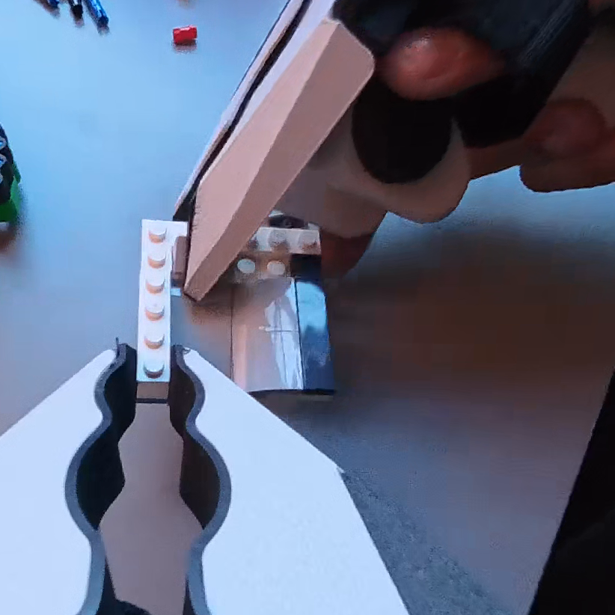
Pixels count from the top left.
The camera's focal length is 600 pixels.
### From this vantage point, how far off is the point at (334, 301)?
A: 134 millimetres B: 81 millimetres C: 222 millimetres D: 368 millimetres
C

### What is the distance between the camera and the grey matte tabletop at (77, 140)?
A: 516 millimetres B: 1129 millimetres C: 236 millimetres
C

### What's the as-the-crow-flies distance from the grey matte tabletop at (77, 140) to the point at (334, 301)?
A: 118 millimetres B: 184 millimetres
A

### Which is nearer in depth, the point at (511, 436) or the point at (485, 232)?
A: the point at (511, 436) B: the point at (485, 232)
A

